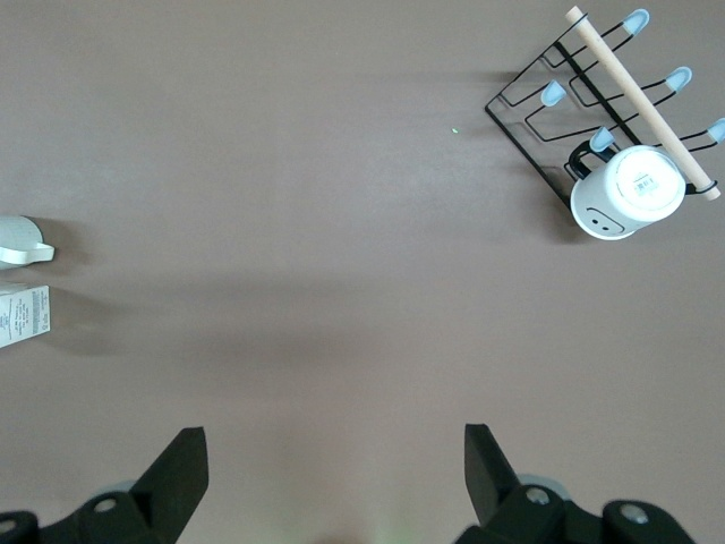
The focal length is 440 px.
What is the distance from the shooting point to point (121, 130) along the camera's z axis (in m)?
0.622

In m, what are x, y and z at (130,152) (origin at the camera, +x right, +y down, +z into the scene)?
(-0.337, -0.175, 0.626)

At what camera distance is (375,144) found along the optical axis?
62.1 centimetres

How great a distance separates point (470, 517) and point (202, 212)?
2.057 ft

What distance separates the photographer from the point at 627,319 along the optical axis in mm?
649

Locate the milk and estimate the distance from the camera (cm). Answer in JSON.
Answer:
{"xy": [23, 314], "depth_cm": 60.9}

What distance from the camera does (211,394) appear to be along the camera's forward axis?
67.1 cm

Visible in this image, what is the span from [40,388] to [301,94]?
23.59 inches

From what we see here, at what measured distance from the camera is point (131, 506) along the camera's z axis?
0.340 ft

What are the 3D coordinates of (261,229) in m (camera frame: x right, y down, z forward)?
(-0.152, -0.065, 0.638)

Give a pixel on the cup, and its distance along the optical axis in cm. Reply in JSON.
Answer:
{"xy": [20, 240], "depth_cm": 59.5}

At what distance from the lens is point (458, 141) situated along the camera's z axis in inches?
24.35

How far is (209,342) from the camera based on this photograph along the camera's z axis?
0.661 m

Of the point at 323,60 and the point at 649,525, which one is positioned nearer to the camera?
the point at 649,525

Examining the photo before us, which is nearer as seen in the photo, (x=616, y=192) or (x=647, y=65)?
(x=616, y=192)

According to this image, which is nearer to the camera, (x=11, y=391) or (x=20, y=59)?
(x=20, y=59)

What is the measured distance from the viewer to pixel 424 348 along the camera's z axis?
65.9cm

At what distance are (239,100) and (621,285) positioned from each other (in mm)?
614

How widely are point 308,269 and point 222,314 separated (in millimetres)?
147
